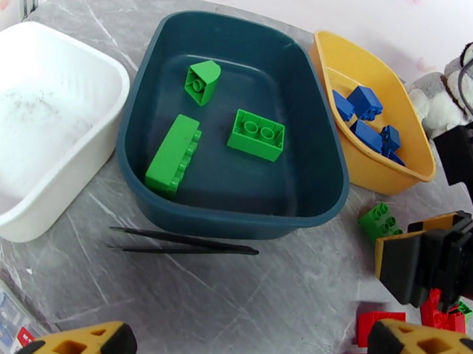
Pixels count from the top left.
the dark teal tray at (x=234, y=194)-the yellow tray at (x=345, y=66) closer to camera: dark teal tray
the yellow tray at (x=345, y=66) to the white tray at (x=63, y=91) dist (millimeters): 395
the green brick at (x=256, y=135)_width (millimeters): 48
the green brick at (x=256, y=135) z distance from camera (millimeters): 246
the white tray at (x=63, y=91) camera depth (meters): 0.206
